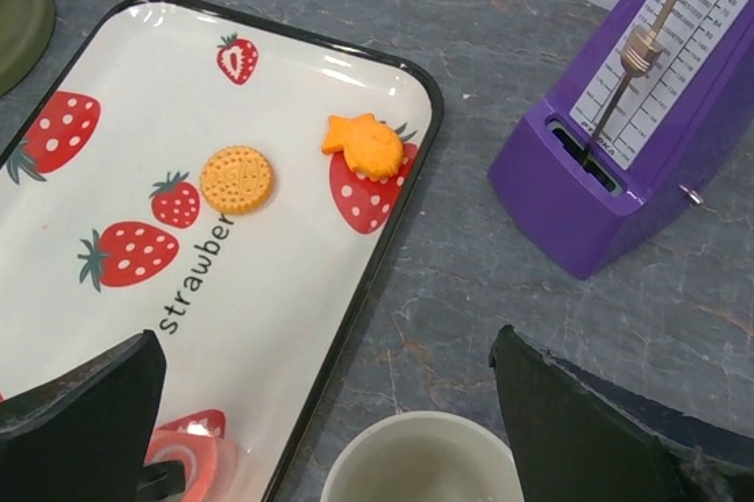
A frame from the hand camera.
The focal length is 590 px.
Which way the strawberry tray at pixel [85, 252] moves to reach the fish-shaped pastry, left or right in the image: right.
The strawberry tray at pixel [85, 252], when compared with the round cookie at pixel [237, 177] in the photo, sits on the left.
In this shot, the vertical image direction of the fish-shaped pastry with respect to the strawberry tray at pixel [85, 252] is up.
